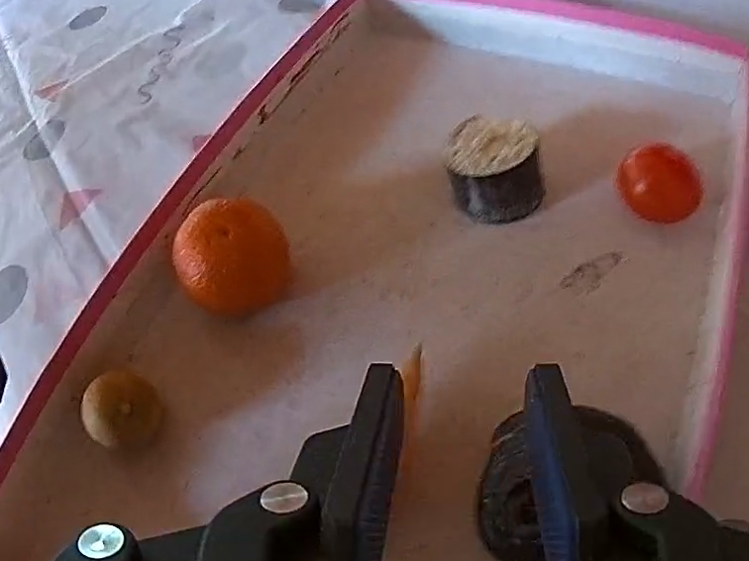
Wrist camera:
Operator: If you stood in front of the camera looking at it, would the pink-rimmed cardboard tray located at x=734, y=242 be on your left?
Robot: yes
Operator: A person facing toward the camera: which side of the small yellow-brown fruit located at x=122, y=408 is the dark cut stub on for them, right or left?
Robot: left
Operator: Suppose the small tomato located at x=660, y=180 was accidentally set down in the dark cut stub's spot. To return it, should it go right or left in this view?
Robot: right
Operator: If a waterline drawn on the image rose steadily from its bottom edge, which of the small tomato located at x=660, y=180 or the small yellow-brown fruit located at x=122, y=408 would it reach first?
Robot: the small yellow-brown fruit
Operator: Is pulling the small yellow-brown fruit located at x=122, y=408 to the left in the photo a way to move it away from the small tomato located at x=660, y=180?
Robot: yes
